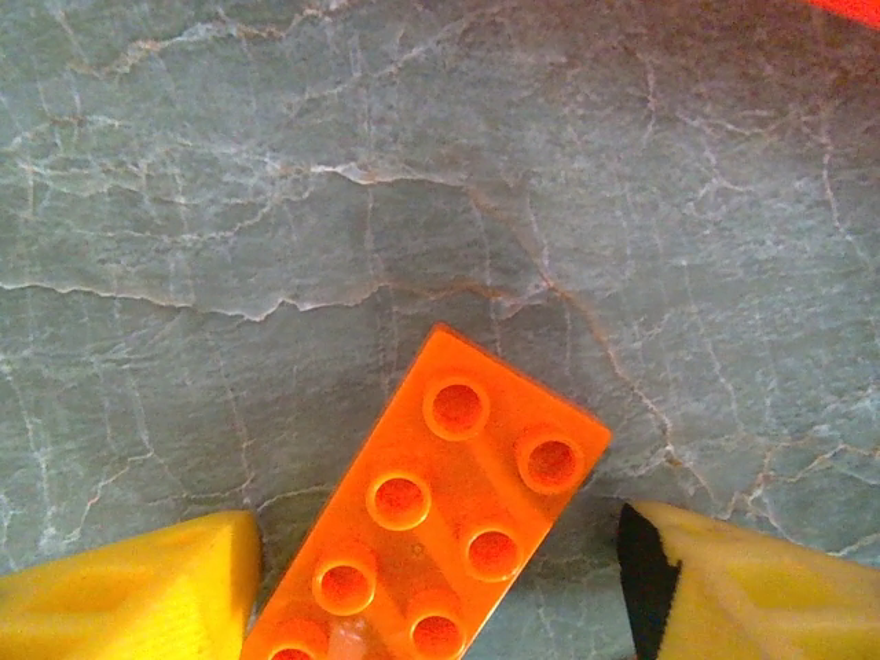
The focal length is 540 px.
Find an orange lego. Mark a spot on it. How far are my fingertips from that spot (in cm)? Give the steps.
Where the fingertips would meet: at (440, 531), depth ≈ 9.4 cm
Orange lego: at (475, 459), depth ≈ 8.1 cm
Forward = object depth − fingertip depth = 8.1 − 9.4 = -1.3 cm
Right of the fingertips ≈ 0.5 cm
Down from the fingertips ≈ -1.5 cm
Distance = √(forward² + right² + down²) = √((-1.3)² + 0.5² + (-1.5)²) = 2.0 cm
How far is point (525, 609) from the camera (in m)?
0.096
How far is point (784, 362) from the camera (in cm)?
9.0
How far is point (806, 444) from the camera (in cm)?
9.2
